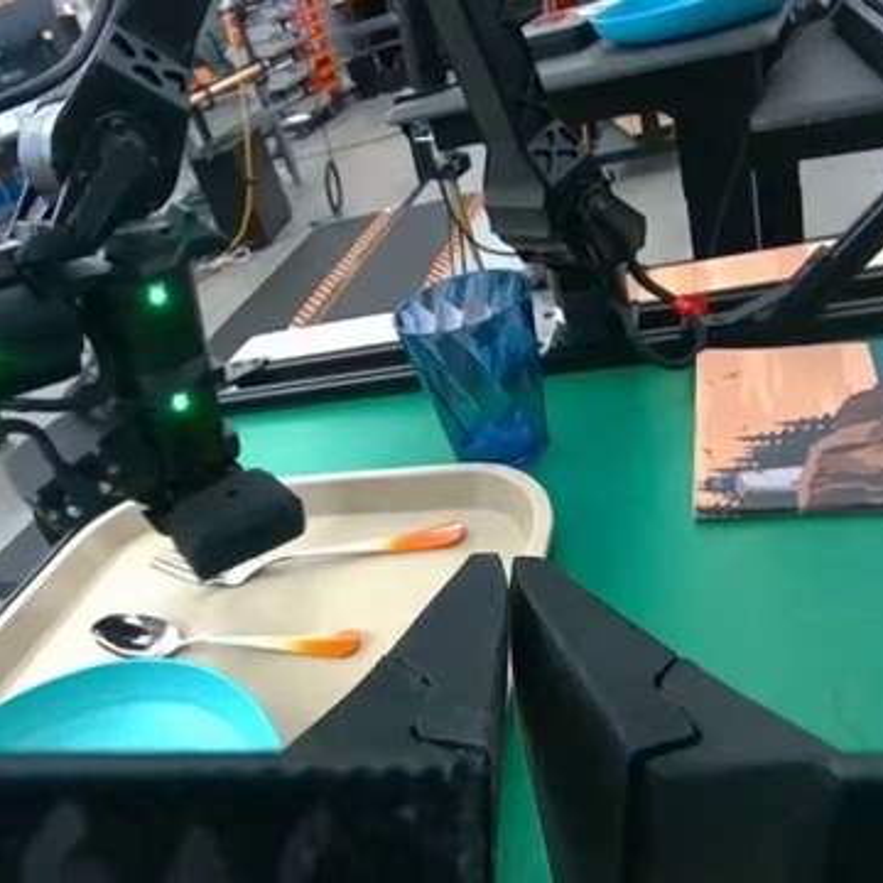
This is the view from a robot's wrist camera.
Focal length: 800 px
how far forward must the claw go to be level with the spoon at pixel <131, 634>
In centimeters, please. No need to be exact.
~32cm
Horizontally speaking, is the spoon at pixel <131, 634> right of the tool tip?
No
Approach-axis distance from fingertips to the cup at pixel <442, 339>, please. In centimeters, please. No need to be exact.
~38cm
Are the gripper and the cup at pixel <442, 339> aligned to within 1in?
No
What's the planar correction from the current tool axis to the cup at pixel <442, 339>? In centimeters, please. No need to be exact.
Left: 1cm; down: 5cm
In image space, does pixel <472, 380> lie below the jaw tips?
No
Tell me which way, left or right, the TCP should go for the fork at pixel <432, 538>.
Left
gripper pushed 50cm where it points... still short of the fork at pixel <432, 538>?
No
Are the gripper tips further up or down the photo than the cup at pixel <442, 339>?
Down
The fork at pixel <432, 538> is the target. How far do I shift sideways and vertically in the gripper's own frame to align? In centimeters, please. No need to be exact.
Left: 1cm; down: 16cm
